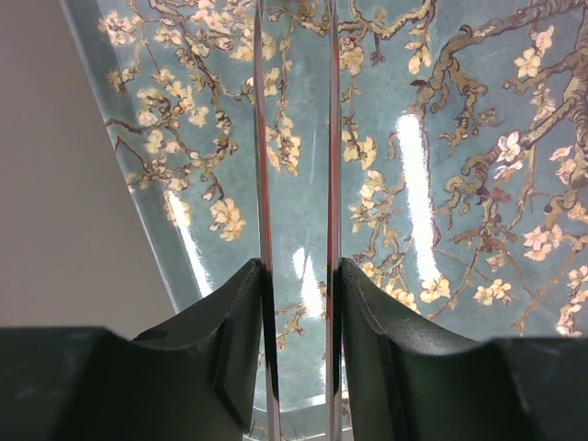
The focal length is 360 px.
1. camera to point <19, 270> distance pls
I'd say 22.2 centimeters.
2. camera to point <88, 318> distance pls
I'd say 23.2 centimeters.
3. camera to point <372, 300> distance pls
I'd say 9.8 centimeters.
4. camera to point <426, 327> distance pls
I'd say 7.9 centimeters.
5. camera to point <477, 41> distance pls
I'd say 19.5 centimeters.
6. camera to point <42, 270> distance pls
I'd say 22.3 centimeters.
